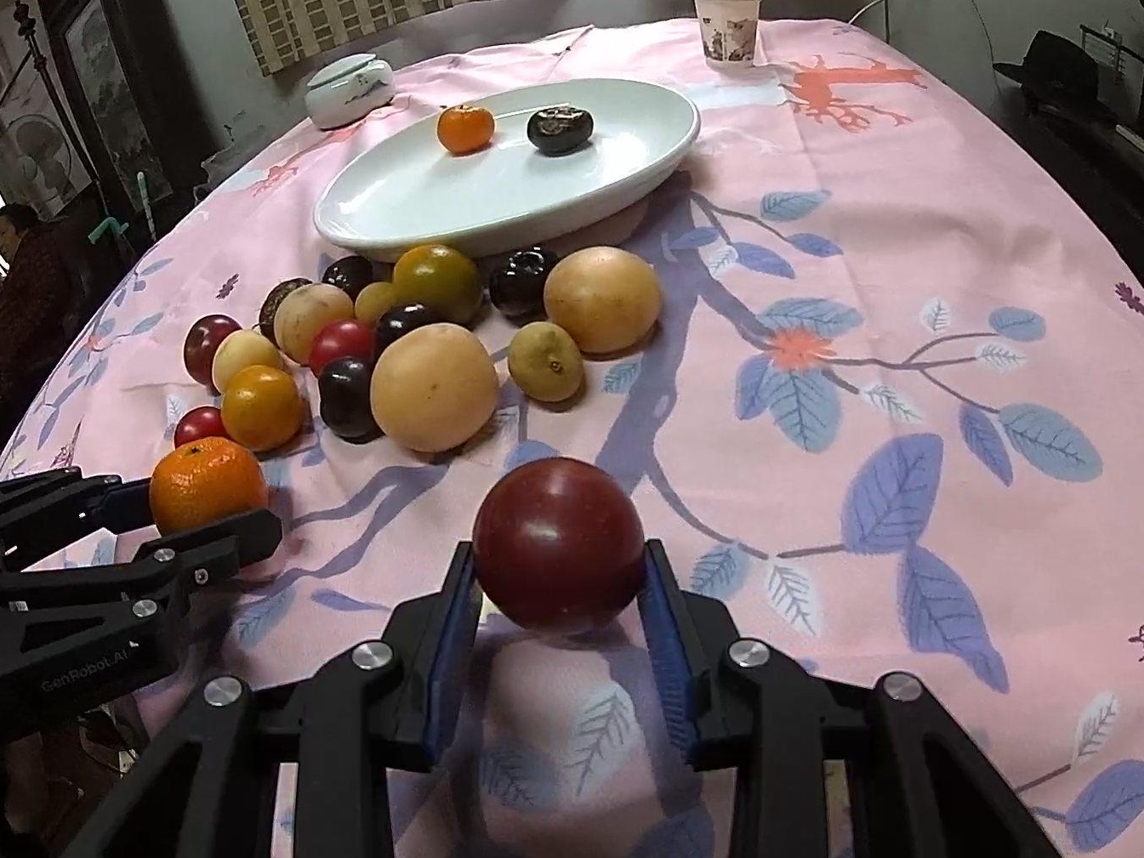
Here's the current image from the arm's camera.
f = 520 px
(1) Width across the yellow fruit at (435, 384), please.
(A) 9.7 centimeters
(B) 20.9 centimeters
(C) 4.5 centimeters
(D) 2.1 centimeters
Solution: C
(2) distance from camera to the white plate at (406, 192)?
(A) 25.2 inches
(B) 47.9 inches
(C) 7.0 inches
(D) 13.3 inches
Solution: D
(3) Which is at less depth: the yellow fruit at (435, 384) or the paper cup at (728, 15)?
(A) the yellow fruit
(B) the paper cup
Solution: A
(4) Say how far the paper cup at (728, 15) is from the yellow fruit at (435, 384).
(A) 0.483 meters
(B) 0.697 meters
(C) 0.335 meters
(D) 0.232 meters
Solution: A
